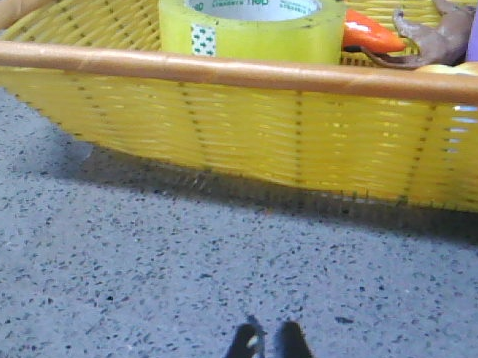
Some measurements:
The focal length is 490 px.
Picture this frame reflected across its horizontal center line. On which side of the tape, left or right, does the carrot land?
Right.
Would a robot be mistaken if it reported that the tape appears left of the carrot in the camera image?
No.
To centre the yellow basket at [474, 144] in a zoomed-in view, which direction should the view window pan, right or left?
Right.
